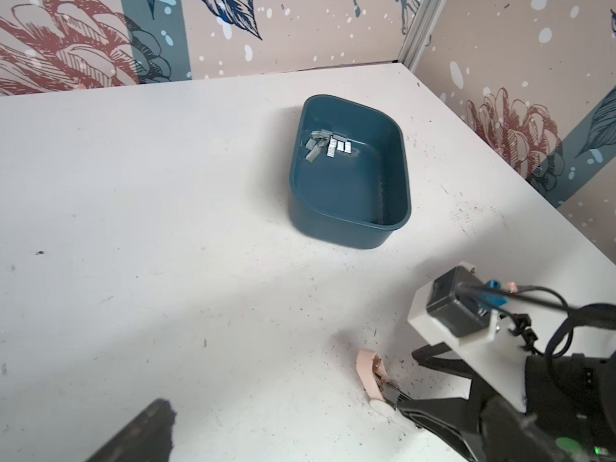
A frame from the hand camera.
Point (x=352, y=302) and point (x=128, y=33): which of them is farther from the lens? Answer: Point (x=128, y=33)
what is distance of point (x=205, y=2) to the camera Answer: 52.6 centimetres
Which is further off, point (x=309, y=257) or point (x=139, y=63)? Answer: Point (x=139, y=63)
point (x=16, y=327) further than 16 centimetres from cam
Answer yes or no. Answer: Yes
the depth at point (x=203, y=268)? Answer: 37.1 centimetres
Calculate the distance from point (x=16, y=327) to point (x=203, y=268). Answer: 16.4 centimetres
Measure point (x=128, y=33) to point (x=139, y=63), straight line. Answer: 4.3 centimetres
